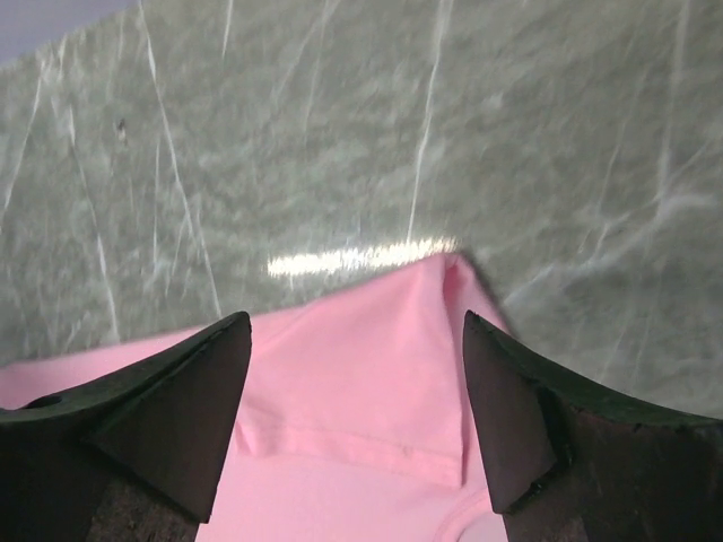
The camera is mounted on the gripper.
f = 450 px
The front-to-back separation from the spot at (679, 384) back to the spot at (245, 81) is 86 millimetres.
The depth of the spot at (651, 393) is 209 millimetres.
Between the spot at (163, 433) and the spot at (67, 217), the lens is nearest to the spot at (163, 433).
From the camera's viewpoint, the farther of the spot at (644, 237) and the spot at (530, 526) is the spot at (644, 237).
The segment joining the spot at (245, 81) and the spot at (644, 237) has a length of 250 millimetres.
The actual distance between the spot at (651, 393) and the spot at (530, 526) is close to 160 millimetres.
